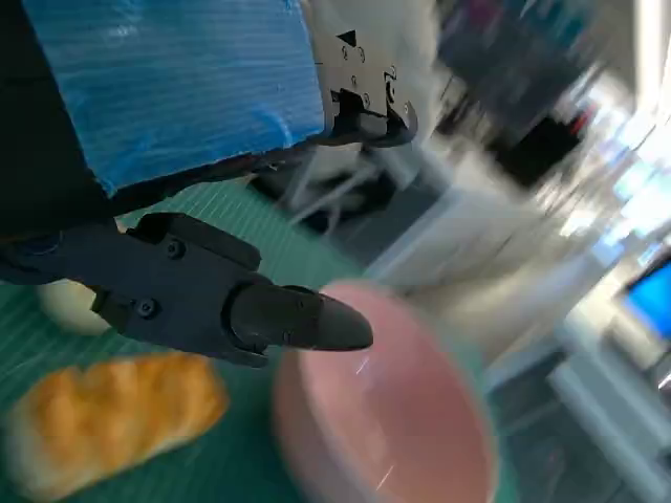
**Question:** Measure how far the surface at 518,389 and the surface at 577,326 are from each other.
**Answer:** It's about 40.4 cm.

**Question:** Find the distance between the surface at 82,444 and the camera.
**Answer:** It's 20.8 cm away.

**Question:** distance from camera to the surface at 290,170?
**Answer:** Somewhere near 105.3 cm.

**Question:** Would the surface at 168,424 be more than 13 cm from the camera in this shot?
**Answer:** yes

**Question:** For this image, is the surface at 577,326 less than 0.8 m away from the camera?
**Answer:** no

